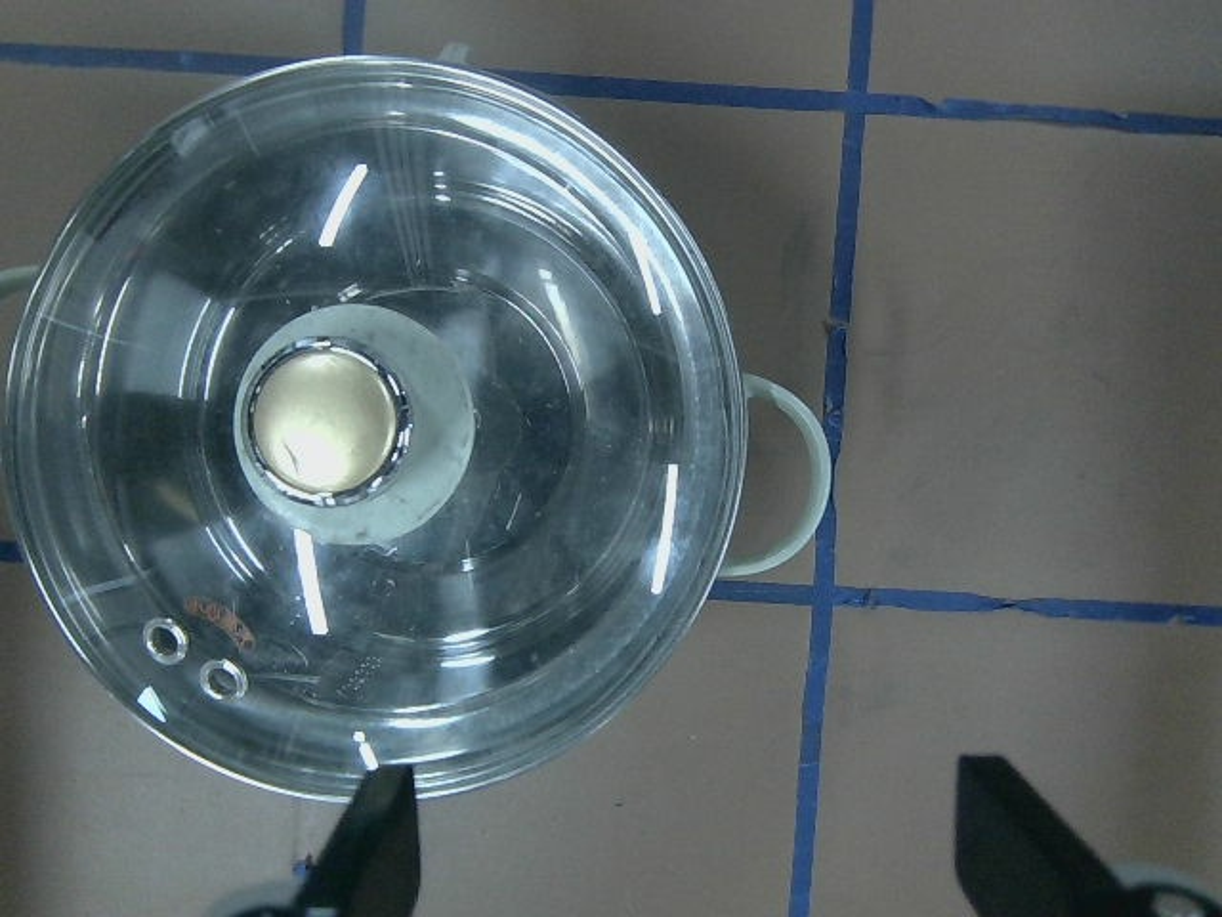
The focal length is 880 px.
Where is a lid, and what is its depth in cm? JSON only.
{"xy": [375, 447], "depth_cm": 23.2}
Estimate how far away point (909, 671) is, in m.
0.433
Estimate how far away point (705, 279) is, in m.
0.296
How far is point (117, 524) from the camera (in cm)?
30.6
